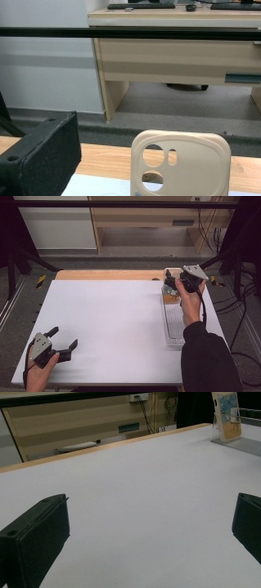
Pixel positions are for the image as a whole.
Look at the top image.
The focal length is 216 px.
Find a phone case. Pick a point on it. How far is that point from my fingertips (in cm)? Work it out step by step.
Where the fingertips would meet: at (174, 118), depth ≈ 11.2 cm
Phone case: at (181, 178), depth ≈ 17.6 cm
Ahead = object depth − fingertip depth = 17.6 − 11.2 = 6.4 cm
Right of the fingertips ≈ 1.1 cm
Down from the fingertips ≈ 5.3 cm
Distance = √(ahead² + right² + down²) = √(6.4² + 1.1² + 5.3²) = 8.4 cm
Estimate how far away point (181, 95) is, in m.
1.978
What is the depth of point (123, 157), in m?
0.412
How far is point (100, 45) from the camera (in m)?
1.338
